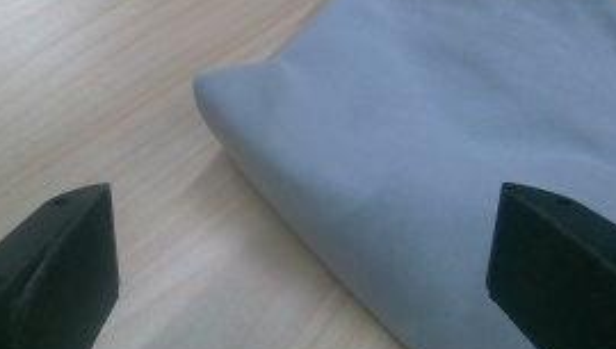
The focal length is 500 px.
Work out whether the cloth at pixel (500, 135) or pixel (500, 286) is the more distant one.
The cloth at pixel (500, 135)

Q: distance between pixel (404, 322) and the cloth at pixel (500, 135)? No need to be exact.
0.09 m

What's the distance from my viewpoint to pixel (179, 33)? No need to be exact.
0.20 m

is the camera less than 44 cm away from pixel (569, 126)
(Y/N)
Y

